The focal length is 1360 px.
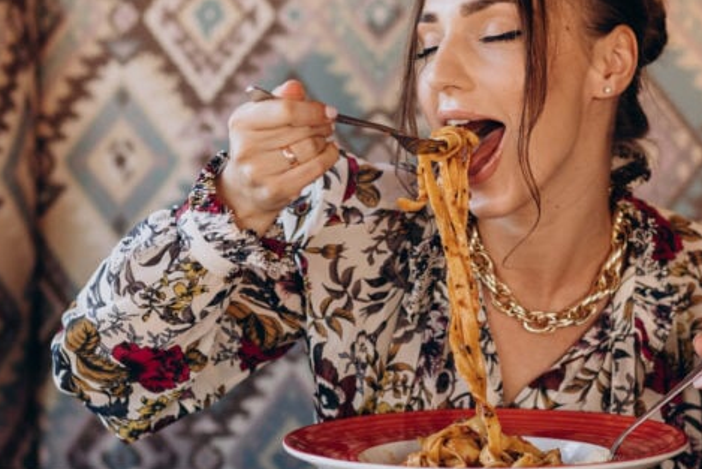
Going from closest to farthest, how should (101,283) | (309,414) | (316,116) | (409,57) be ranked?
(316,116) → (101,283) → (409,57) → (309,414)

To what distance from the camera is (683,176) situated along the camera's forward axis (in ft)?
7.68

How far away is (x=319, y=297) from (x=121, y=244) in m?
0.29

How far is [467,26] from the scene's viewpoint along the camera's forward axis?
5.45 ft

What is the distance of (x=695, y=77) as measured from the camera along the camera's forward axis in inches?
92.1

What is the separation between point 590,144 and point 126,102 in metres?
0.93

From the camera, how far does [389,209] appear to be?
1801mm

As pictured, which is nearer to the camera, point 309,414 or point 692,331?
point 692,331

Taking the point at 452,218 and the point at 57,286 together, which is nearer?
the point at 452,218

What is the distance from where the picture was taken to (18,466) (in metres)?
2.39

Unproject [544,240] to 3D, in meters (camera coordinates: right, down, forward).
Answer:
(0.25, 0.01, 1.77)

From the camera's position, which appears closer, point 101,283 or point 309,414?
point 101,283

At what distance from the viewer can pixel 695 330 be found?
1.77m

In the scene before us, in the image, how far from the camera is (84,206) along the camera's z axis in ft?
7.93

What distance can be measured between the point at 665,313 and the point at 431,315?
11.7 inches

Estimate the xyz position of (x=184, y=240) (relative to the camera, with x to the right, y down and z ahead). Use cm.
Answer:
(-18, 1, 151)

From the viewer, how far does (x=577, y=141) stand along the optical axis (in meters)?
1.80

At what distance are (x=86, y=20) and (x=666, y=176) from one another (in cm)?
105

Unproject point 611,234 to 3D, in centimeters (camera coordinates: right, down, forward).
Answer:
(35, 0, 183)

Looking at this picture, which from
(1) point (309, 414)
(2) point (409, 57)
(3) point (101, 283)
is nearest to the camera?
(3) point (101, 283)

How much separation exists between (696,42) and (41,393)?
1.30 meters

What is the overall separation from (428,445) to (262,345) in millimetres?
525

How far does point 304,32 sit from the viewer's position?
7.84 ft
